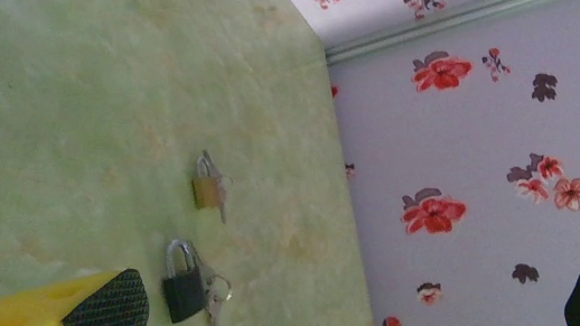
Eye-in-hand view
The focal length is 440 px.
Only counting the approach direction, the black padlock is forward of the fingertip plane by 125 mm.
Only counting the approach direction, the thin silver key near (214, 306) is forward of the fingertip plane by 151 mm.
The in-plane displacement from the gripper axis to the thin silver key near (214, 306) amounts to 108 mm to the left and 203 mm down.
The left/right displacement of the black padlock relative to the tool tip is 112 mm to the left.
